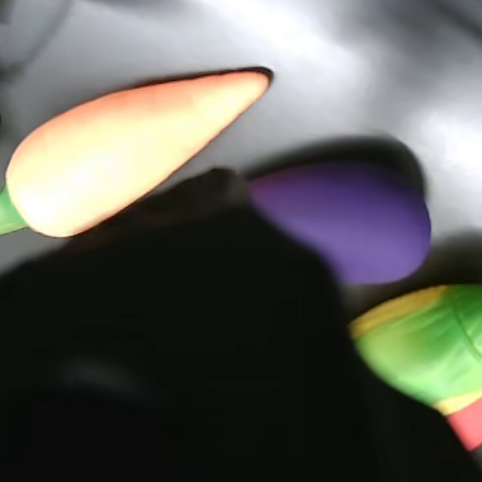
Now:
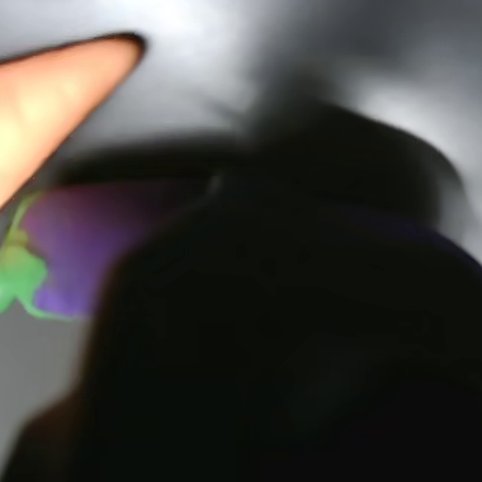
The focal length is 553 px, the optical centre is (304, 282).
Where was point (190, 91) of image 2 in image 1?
[303, 107]
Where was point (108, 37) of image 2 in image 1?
[249, 69]
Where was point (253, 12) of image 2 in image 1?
[339, 60]
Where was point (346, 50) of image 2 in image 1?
[396, 84]
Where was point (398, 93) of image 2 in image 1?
[429, 111]
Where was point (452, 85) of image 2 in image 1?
[462, 105]
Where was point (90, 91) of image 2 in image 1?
[242, 103]
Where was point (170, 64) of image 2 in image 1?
[290, 89]
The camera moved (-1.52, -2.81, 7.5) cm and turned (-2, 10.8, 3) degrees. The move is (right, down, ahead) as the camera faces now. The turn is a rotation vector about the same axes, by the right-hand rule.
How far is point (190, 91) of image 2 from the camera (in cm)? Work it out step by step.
Same point in image 1: (303, 107)
Lens distortion: too large to triangulate
Depth by eye ≈ 11.7 cm
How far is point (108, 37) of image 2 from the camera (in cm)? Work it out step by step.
Same point in image 1: (249, 69)
Lens distortion: too large to triangulate
Depth by eye ≈ 10.8 cm
